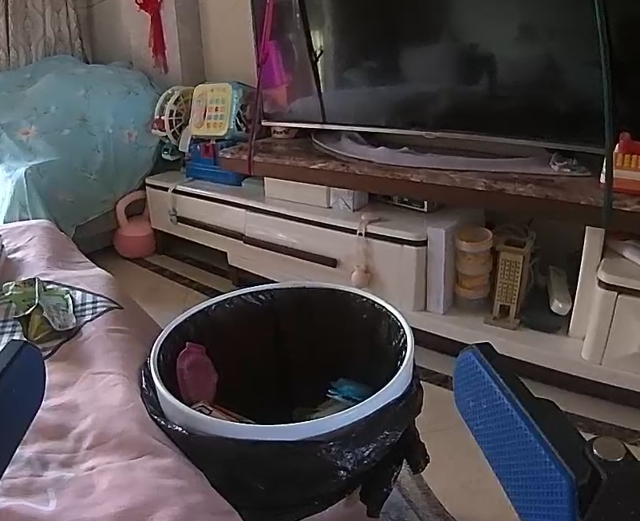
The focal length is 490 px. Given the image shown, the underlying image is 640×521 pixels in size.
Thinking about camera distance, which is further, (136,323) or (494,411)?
(136,323)

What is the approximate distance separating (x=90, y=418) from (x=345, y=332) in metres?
0.236

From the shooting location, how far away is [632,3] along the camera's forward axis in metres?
0.780

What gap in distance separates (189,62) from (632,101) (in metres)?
1.678

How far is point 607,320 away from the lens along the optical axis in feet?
2.909

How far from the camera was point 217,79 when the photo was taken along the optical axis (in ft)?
6.237

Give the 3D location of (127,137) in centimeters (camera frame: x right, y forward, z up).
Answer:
(-73.8, 174.5, 46.6)

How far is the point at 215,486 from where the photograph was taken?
0.293 metres

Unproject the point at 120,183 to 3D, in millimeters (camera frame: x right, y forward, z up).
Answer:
(-764, 1758, 288)

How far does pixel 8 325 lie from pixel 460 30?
113.6 centimetres

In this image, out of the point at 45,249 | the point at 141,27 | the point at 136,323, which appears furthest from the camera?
the point at 141,27

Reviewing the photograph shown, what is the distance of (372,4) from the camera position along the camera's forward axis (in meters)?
1.207

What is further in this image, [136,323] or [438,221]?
[438,221]

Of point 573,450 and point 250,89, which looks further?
point 250,89

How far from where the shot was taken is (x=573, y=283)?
114.9 cm

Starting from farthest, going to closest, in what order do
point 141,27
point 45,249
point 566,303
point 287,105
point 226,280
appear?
point 141,27
point 226,280
point 287,105
point 566,303
point 45,249

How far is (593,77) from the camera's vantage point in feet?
3.037

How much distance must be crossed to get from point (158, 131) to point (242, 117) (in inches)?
15.61

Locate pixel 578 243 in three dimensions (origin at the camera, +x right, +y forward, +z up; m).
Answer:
(0.711, 1.212, 0.027)

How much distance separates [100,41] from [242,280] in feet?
5.823

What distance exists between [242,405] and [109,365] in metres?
0.141

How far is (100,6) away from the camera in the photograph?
2277 mm

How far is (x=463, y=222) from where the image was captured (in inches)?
45.89
